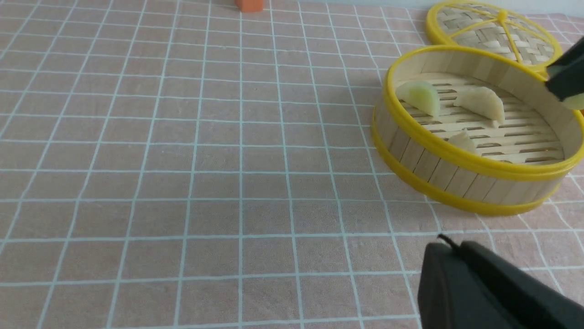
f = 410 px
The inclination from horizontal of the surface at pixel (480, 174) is 87 degrees.
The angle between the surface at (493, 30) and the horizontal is 10 degrees.
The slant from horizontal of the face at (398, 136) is 90 degrees.
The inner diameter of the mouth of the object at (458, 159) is 210 mm.
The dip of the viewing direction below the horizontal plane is 46 degrees.
